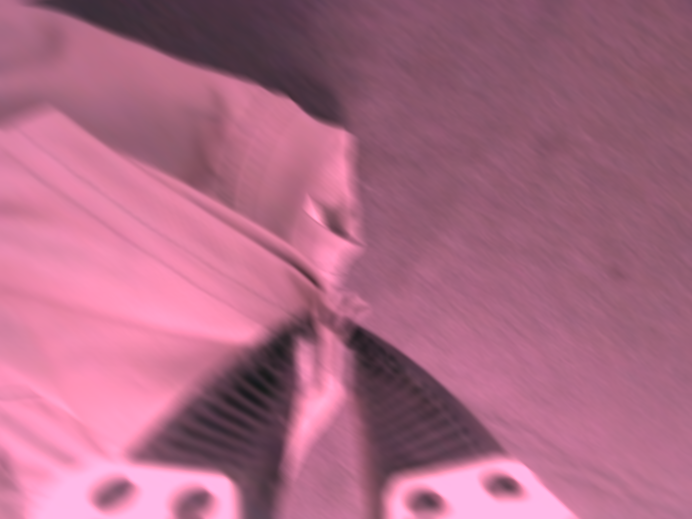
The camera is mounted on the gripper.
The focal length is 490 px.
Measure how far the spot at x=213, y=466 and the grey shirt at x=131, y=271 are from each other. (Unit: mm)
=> Approximately 87 millimeters.
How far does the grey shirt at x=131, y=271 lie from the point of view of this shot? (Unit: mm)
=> Approximately 151 millimeters.
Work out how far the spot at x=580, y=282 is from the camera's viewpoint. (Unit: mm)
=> Approximately 205 millimeters.
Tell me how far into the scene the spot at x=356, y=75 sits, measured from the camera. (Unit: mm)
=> Approximately 174 millimeters.
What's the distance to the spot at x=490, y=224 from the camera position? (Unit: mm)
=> Approximately 194 millimeters.
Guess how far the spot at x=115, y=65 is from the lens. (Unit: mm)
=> Approximately 152 millimeters.
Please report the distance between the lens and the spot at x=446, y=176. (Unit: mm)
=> Approximately 187 millimeters.
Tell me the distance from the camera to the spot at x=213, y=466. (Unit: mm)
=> Approximately 82 millimeters.
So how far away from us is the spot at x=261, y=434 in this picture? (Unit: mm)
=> Approximately 90 millimeters.
